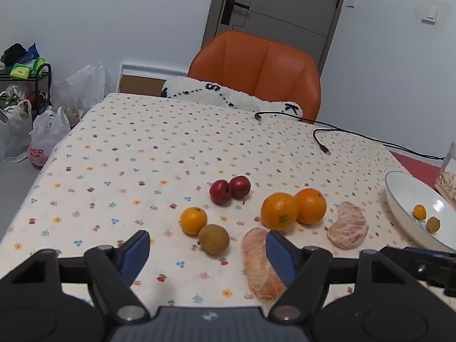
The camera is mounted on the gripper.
Set the gripper width for the small brown fruit at (x=213, y=237): how wide is it? Tell me briefly.
roughly 0.027 m
Estimate the camera's range to the small brown fruit at (x=213, y=237). Tell me briefly.
Roughly 0.217 m.
Could you tell me how far apart the small brown fruit at (x=213, y=237) and the small orange at (x=278, y=213) really are? Answer in a sentence.
It comes to 0.074 m.
